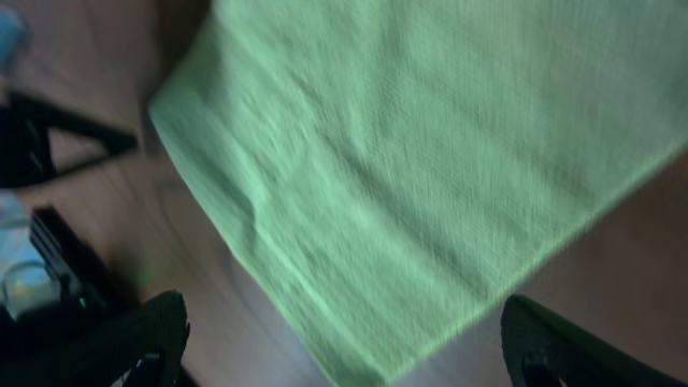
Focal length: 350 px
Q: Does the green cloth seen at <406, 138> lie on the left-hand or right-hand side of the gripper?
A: right
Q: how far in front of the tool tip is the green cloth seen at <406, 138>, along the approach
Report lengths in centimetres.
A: 13.9
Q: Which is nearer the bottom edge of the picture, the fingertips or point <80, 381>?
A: point <80, 381>
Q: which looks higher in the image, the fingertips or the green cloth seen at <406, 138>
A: the green cloth seen at <406, 138>
